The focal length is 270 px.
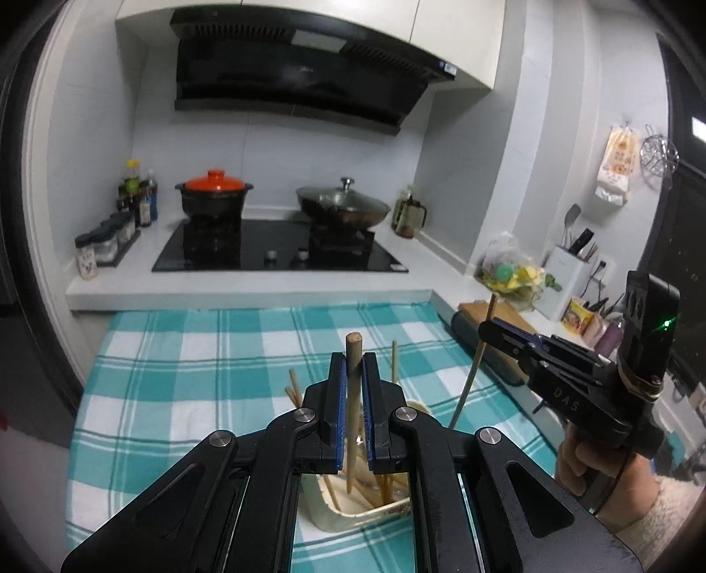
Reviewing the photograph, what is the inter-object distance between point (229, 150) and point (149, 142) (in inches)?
13.51

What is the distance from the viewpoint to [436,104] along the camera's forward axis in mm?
988

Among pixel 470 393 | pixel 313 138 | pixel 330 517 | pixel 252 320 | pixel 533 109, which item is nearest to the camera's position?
pixel 330 517

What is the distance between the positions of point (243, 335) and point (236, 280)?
15.0 centimetres

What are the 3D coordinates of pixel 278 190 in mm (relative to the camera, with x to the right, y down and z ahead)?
(-296, -415, 1038)

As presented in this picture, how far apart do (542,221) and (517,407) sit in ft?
2.236

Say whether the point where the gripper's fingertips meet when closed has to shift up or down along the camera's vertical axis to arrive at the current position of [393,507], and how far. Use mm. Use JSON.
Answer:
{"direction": "down", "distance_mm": 180}

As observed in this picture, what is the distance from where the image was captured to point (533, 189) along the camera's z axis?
804 mm

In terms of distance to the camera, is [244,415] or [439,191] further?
[439,191]

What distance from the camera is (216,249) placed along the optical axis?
0.710 meters

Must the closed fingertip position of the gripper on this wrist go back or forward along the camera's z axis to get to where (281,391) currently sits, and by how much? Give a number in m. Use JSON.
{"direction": "forward", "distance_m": 0.311}

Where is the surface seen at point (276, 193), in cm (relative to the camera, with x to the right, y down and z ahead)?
(-30.7, -40.5, 104.0)

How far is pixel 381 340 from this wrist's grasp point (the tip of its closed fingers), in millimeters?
502

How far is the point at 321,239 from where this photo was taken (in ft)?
2.865

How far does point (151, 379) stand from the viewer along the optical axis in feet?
1.217

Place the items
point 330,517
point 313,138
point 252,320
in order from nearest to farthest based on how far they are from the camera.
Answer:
point 330,517, point 252,320, point 313,138

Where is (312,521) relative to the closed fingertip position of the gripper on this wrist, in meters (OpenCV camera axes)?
(-0.050, 0.263, 0.126)

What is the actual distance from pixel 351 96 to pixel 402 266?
25.23 inches

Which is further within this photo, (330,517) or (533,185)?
(533,185)

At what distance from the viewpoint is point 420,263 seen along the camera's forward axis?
3.102ft

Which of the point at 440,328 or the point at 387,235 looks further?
the point at 387,235

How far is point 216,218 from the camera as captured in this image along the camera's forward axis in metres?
0.718

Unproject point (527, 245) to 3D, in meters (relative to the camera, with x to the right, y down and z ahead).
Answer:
(0.667, -0.175, 0.859)

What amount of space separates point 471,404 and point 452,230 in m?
0.714

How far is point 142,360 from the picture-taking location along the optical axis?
39.8cm

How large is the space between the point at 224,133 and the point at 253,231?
423 mm

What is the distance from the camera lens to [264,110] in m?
0.791
